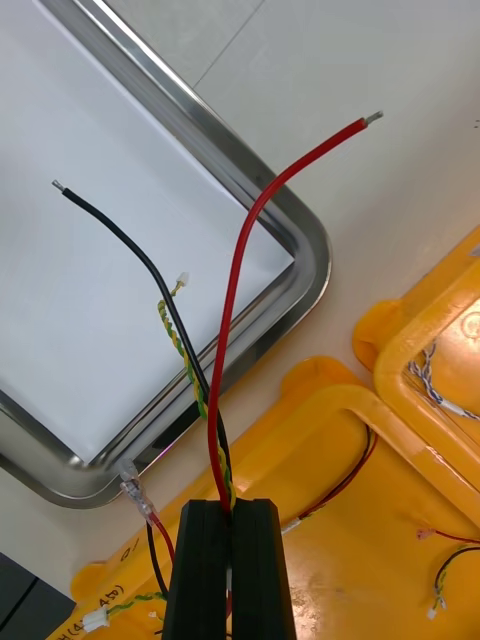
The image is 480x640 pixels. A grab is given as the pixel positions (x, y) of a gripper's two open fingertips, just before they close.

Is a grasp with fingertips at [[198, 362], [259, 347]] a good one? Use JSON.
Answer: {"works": false, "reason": "misses"}

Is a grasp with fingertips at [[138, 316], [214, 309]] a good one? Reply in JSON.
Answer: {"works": true}

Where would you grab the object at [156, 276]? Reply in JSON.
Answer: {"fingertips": [[142, 311], [206, 300]]}

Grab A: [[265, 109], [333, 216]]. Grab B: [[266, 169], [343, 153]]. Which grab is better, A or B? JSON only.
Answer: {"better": "A", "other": "finger_hits_object"}

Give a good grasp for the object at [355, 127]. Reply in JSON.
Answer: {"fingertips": [[270, 144], [314, 197]]}

